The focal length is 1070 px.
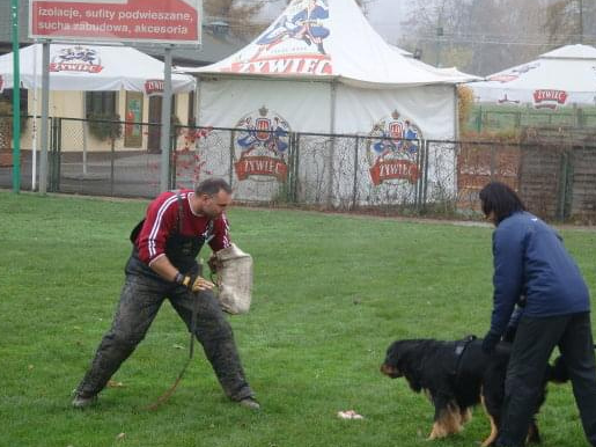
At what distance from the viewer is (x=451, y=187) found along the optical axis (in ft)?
66.5

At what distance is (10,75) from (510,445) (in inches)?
751

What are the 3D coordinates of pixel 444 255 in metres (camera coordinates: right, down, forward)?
(2.00, 0.43, 14.57)

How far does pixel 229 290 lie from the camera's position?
742 centimetres

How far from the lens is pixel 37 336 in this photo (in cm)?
941

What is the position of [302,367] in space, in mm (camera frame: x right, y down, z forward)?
(37, 1153, 8547)

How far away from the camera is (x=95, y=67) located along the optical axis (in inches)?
922

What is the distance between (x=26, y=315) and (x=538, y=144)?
37.7 feet

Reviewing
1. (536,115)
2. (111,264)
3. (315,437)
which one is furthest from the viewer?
(536,115)

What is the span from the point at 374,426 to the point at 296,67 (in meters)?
15.0

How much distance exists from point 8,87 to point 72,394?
1720 centimetres

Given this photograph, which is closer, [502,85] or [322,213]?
[322,213]

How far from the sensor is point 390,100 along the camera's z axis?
22.0 m

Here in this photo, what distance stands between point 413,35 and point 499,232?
74.1 meters

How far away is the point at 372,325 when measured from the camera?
393 inches

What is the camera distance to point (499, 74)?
29.7m

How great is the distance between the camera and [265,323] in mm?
10198

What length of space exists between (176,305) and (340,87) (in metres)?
14.5

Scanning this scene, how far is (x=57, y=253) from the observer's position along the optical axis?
1413cm

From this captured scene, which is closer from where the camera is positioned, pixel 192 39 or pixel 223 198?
pixel 223 198

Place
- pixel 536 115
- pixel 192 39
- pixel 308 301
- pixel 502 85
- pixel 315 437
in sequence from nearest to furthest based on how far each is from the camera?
pixel 315 437 → pixel 308 301 → pixel 192 39 → pixel 502 85 → pixel 536 115

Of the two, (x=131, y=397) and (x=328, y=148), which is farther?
(x=328, y=148)

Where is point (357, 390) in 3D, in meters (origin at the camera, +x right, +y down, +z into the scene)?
(0.43, 1.22, 7.82)
